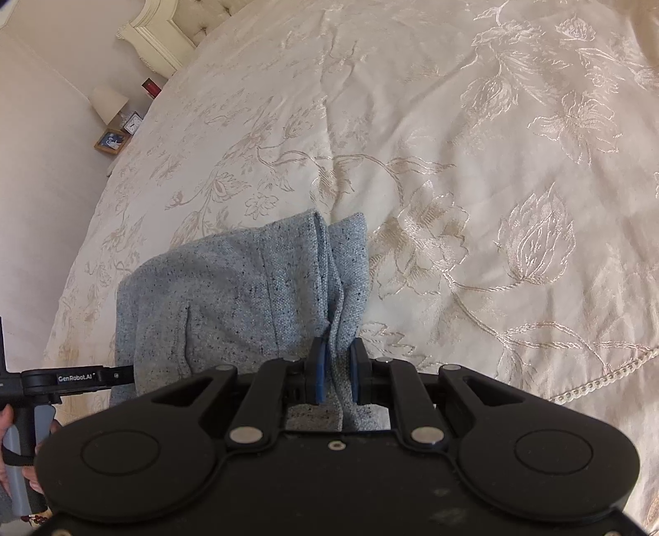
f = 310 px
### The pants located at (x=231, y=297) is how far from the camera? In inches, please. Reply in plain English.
7.0 in.

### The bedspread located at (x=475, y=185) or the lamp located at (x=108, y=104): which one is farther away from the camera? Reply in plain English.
My answer is the lamp.

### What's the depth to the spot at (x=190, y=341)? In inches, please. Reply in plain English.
I'd say 7.2 in.

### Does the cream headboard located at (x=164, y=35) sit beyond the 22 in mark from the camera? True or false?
True.

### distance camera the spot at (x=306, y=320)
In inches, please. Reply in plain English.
Roughly 5.9 in.

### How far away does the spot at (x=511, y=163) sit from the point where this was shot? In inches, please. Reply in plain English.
6.8 in from the camera.

